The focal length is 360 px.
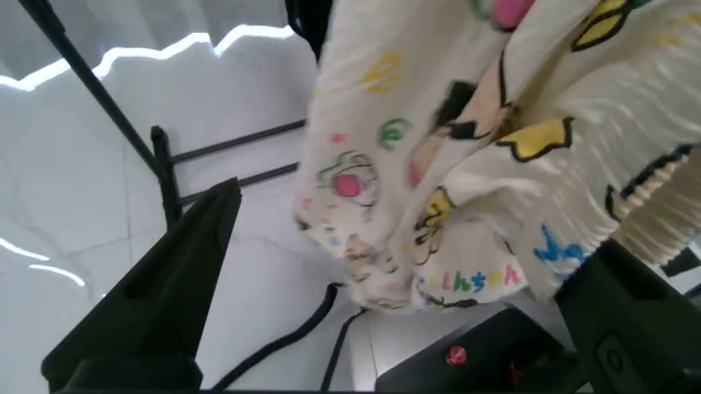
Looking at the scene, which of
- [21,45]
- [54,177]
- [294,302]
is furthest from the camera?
[21,45]

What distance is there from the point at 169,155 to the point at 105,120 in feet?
0.799

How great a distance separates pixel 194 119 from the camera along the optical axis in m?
1.040

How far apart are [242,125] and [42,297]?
62.1 cm

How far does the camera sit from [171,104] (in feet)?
3.488

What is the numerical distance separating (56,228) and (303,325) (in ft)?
2.088

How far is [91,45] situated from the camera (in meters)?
1.109

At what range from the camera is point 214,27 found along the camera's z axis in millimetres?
1195

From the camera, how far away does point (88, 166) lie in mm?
931

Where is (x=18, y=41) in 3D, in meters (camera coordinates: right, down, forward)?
(-0.972, -0.470, 1.039)

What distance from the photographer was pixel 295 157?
99.3 cm

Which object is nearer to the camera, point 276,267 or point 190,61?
point 276,267

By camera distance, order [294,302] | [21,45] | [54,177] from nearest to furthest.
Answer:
[294,302] → [54,177] → [21,45]

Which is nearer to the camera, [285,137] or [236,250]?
[236,250]

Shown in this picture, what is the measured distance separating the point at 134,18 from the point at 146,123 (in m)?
0.374

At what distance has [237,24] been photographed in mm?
1238

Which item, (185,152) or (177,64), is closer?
(185,152)

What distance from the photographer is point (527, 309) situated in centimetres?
54.5

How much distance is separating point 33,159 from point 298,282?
0.790m

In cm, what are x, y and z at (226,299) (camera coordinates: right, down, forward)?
(-26.7, 21.8, 77.7)

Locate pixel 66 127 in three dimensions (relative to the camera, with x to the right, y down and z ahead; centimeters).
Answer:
(-79.6, -20.5, 99.3)

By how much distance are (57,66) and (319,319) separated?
1.106 metres

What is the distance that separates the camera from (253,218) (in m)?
0.883
